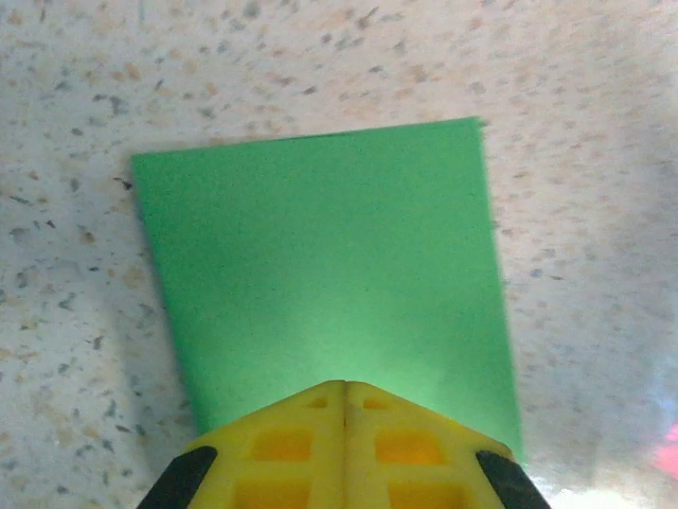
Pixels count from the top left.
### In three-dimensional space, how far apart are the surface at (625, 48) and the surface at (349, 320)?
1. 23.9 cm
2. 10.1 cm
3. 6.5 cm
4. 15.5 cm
4.

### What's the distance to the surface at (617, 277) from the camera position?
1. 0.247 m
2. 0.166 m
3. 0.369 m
2.

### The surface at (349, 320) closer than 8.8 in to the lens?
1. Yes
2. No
1.

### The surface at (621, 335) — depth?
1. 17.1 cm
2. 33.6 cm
1.

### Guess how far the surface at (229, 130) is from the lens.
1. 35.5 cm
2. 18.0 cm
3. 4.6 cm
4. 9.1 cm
4.

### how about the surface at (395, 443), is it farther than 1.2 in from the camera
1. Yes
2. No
1.

